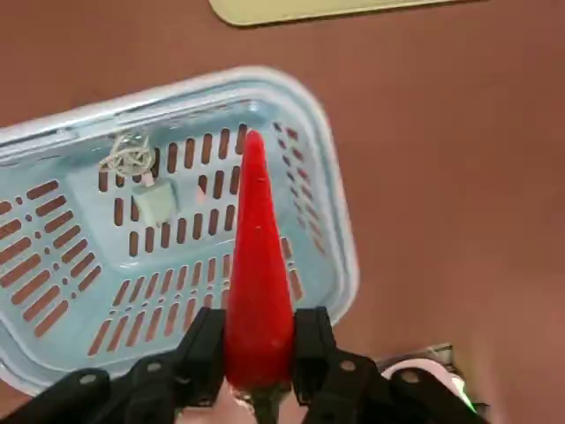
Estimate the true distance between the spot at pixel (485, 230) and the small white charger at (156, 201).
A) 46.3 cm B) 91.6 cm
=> A
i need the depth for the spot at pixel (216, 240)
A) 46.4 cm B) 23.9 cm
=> A
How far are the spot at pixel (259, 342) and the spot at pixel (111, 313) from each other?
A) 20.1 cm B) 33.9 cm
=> B
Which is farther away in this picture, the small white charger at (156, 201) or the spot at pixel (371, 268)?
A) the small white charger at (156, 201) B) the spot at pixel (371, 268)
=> B
